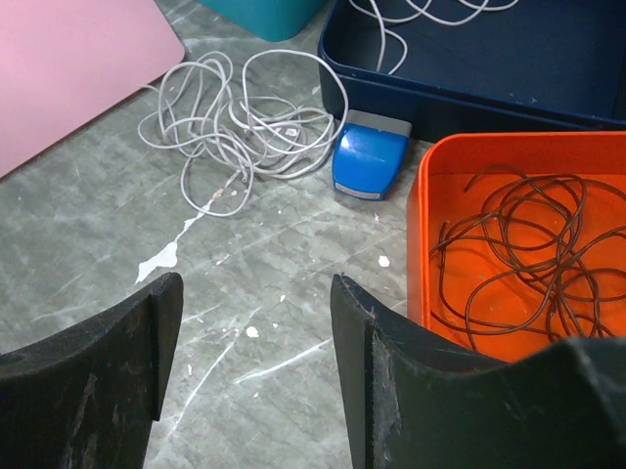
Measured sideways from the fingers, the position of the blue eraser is 2.6 inches to the right.
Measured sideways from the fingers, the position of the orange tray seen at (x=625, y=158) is 7.9 inches to the right.
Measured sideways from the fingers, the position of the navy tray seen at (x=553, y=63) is 7.7 inches to the right.
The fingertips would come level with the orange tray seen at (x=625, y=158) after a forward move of 3.9 inches.
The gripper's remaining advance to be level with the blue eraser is 5.1 inches.
